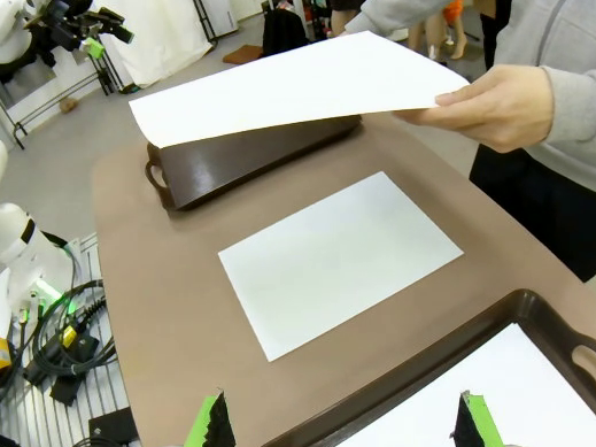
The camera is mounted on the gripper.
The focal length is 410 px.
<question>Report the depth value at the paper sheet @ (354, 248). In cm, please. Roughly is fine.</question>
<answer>58 centimeters</answer>
